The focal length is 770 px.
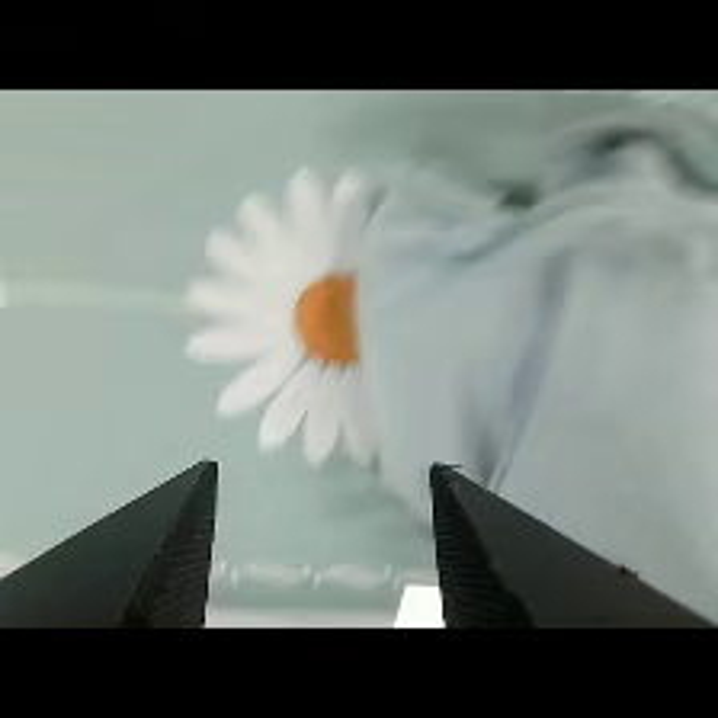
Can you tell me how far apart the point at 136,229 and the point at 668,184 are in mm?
219

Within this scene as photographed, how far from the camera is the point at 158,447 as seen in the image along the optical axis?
298mm

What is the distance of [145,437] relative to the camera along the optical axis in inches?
11.65

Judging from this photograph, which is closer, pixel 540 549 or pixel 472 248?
pixel 540 549

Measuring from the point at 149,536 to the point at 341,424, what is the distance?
225mm

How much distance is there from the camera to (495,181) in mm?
309

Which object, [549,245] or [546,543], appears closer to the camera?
[546,543]

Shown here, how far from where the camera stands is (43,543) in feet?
0.980

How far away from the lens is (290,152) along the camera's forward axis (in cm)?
29.0

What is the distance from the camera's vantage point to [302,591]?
32.4cm

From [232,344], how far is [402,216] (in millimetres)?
83

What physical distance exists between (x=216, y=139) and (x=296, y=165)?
3.1 cm

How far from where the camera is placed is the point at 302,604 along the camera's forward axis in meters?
0.325

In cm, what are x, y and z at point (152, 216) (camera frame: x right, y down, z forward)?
(-6.7, -5.7, 28.2)

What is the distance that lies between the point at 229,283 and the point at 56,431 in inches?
3.35

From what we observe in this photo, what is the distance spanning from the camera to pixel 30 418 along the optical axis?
0.937ft

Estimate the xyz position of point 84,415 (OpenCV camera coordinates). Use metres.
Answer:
(-0.094, 0.016, 0.289)

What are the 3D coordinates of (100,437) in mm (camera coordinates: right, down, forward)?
(-89, 25, 292)

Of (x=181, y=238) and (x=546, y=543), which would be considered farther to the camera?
(x=181, y=238)

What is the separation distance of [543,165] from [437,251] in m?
0.057

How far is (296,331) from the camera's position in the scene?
0.986 feet
